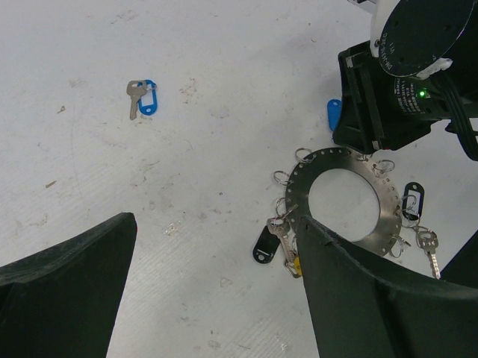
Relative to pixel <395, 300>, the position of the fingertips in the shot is higher.
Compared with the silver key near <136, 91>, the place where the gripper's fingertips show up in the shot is lower.
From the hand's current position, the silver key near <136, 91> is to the left.
